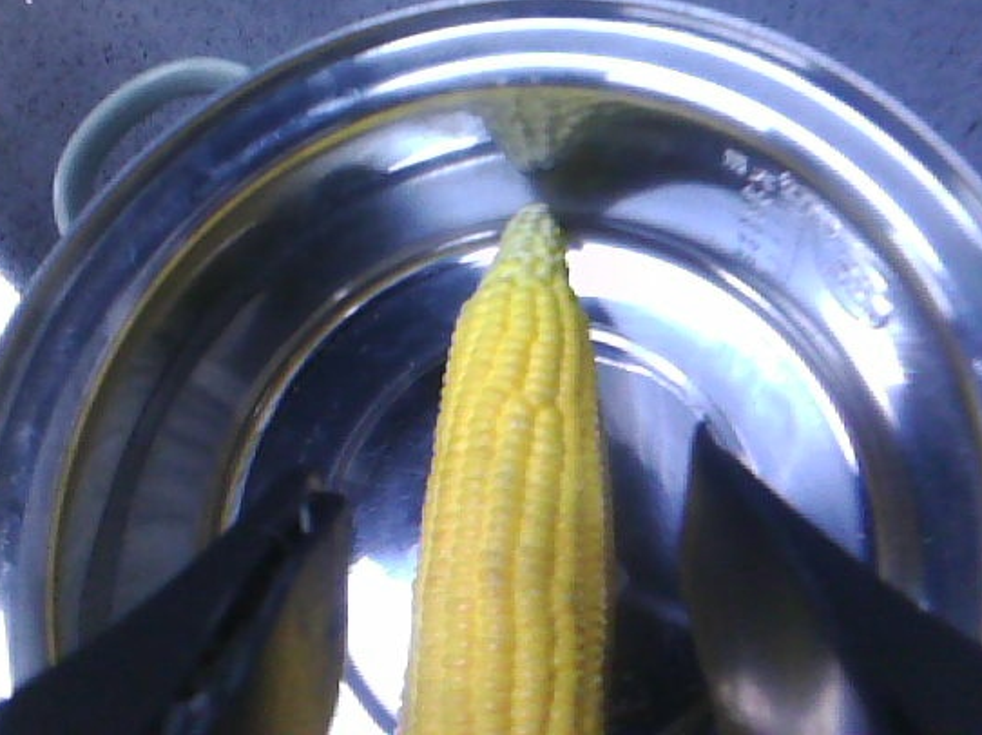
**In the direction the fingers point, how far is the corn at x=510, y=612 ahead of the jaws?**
6.7 cm from the fingertips.

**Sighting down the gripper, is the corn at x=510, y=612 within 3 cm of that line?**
no

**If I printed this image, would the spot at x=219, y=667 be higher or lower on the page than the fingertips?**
In the image, the spot at x=219, y=667 appears lower than the fingertips.

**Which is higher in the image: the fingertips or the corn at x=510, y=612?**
The fingertips are higher in the image.

